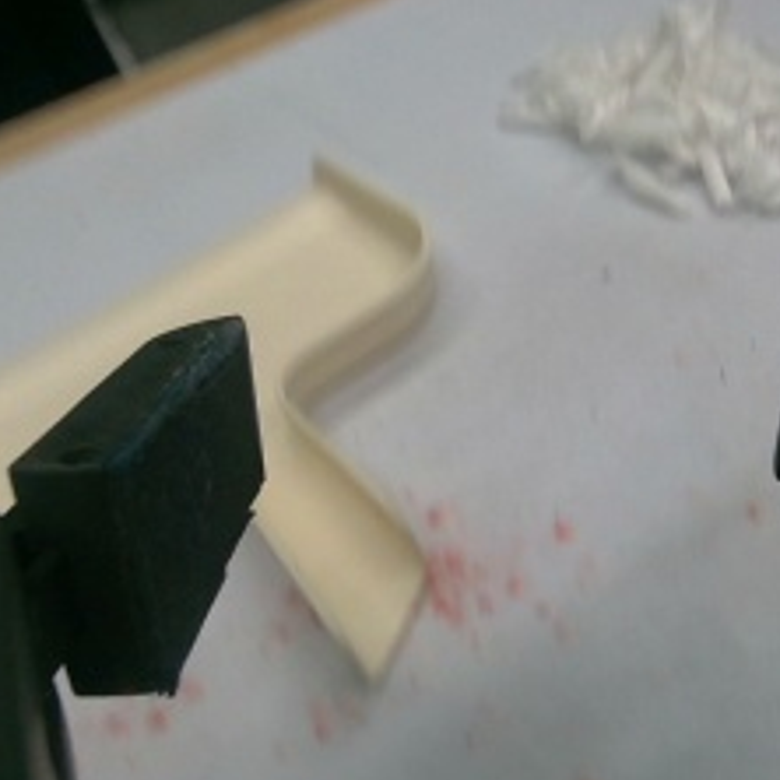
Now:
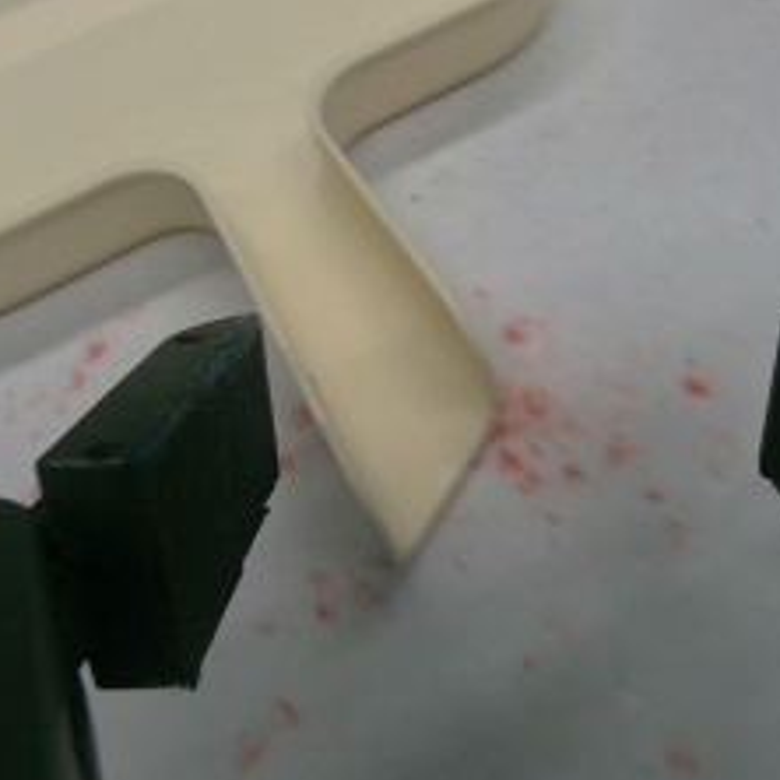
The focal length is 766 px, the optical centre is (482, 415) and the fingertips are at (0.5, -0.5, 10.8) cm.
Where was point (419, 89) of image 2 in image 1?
[352, 365]
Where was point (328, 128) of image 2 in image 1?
[292, 400]
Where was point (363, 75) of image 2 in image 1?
[314, 362]
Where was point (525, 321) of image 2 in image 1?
[440, 507]
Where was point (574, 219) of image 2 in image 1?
[467, 435]
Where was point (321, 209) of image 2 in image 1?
[291, 455]
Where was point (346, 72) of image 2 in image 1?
[302, 362]
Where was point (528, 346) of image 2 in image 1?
[444, 524]
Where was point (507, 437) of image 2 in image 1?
[436, 587]
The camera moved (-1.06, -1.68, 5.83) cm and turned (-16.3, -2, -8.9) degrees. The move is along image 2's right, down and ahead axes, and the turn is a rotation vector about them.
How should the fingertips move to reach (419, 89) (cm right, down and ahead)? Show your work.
Match in image 1: (352, 365)
Lens distortion: small
Corrected for the turn = (352, 365) rotated by (16.3, 2, 8.9) degrees = (399, 118)
Parallax in y = 118 - 89 = 29 px
Pixels from centre = 118 - 415 = -297 px
Depth = (focal length * move down - pixels from centre * move ahead) / parallax = (766 * (-1.68) - (-297) * 5.83) / 29 = (-1286.88 - (-1731.51)) / 29 = 444.63 / 29 = 15.3 cm
Right of the camera = (x - centre x) * depth / focal length = (419 - 482) * 15.3 / 766 = -1.3 cm
Down from the camera = (y - centre y) * depth / focal length = (89 - 415) * 15.3 / 766 = -6.5 cm
From the fingertips = (right, down, depth) - fingertips = (-1.3, -6.5, 15.3) - (0.5, -0.5, 10.8) = (-1.8, -6.0, 4.5) cm
Would the fingertips close on that exact spot? no
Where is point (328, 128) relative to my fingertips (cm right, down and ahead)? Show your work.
Match in image 1: (292, 400)
Lens distortion: small, but the shift is too small to rely on once the turn is undone
Estimated depth ≈ 15.2 cm
Right of the camera = (x - centre x) * depth / focal length = (328 - 482) * 15.2 / 766 = -3.1 cm
Down from the camera = (y - centre y) * depth / focal length = (128 - 415) * 15.2 / 766 = -5.7 cm
From the fingertips = (right, down, depth) - fingertips = (-3.1, -5.7, 15.2) - (0.5, -0.5, 10.8) = (-3.6, -5.2, 4.4) cm
Would the fingertips close on that exact spot? no
